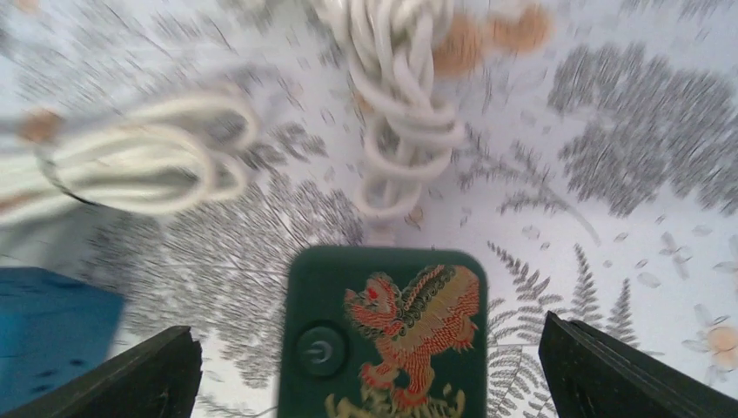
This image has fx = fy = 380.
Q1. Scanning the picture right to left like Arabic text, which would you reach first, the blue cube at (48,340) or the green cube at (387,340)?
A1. the green cube

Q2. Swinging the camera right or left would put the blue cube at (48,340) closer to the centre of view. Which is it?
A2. left

